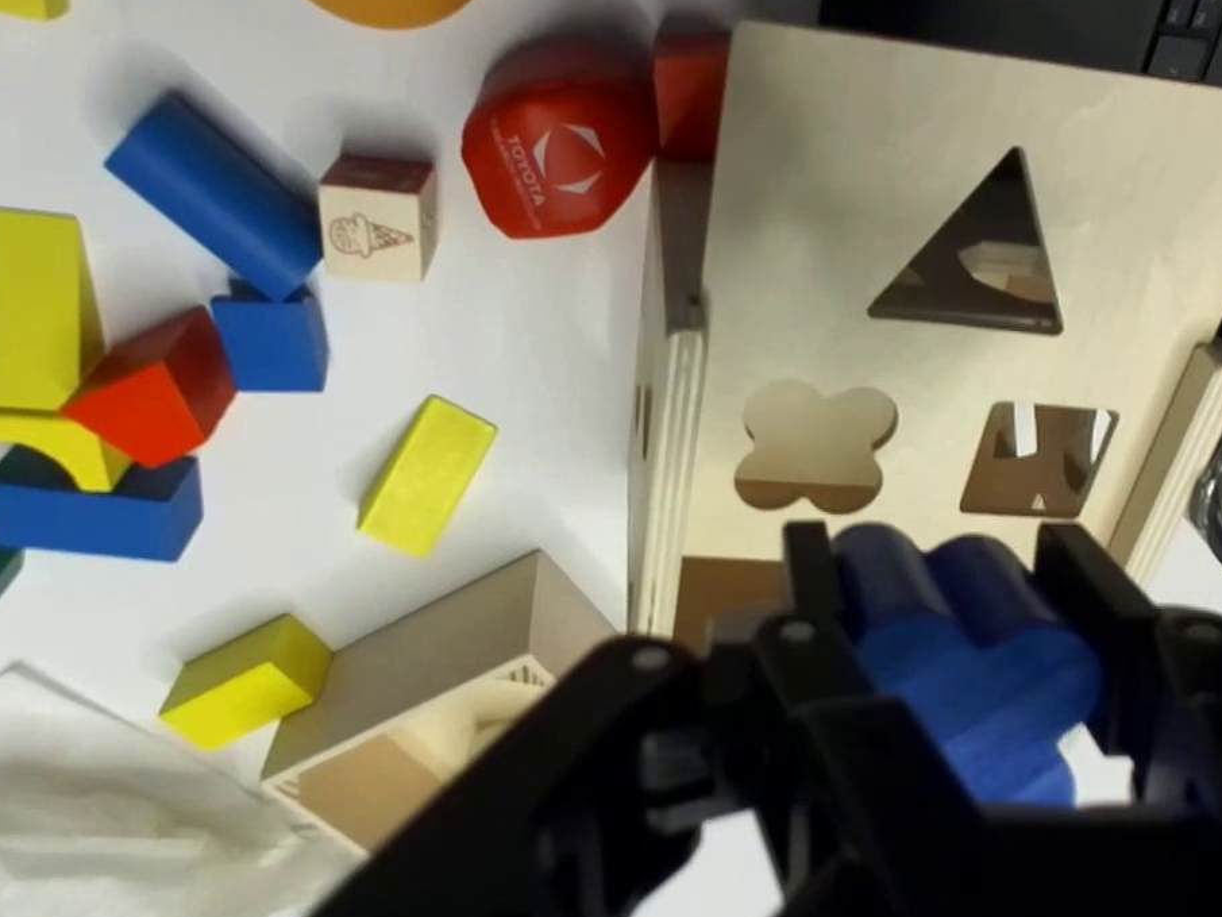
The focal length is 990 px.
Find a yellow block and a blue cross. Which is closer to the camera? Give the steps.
Yellow block: at (35, 309), depth: about 32.4 cm
Blue cross: at (982, 681), depth: about 13.6 cm
Compare the depths: 13.6 < 32.4
Closer: blue cross
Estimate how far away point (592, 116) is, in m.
0.277
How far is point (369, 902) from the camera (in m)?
0.083
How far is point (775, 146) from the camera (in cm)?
19.9
